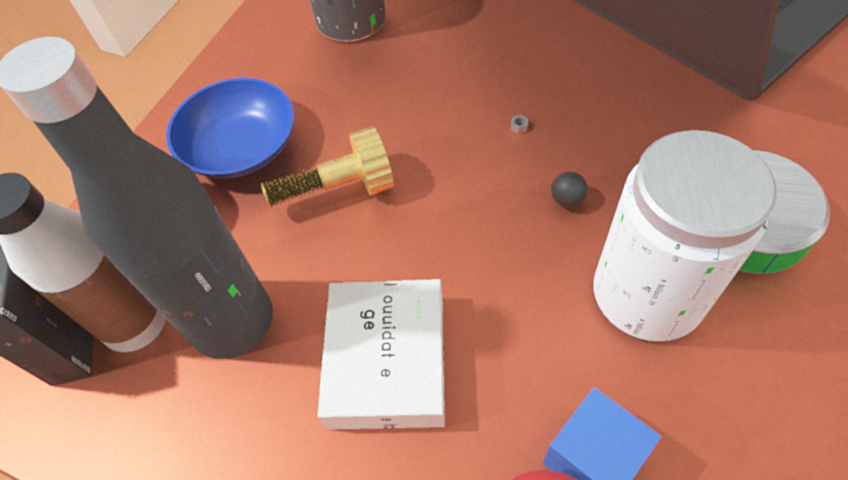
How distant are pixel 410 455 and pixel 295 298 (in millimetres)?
136

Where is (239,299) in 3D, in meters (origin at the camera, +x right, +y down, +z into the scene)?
(-0.112, 0.036, 0.384)

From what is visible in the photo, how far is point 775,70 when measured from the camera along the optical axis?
0.512 m

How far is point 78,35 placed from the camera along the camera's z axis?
199.3 cm

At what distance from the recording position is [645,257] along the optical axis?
1.110 feet

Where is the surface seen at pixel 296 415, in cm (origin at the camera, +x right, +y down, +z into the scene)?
(-8.0, 11.1, 40.0)

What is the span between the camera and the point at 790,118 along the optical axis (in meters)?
0.500

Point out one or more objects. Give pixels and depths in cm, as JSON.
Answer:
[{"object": "bolt", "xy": [339, 171], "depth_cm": 46.2}, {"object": "jar", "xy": [682, 232], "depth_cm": 30.9}]

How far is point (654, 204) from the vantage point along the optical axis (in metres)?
0.314

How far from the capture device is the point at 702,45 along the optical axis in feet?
1.604

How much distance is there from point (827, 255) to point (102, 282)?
469 mm

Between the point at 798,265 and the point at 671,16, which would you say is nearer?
the point at 798,265

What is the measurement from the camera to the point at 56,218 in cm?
33.8

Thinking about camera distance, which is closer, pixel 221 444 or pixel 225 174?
pixel 221 444

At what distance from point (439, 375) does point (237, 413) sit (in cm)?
13.3

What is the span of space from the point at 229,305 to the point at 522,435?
19.3 centimetres

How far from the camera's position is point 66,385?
0.421 meters

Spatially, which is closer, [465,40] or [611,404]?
[611,404]
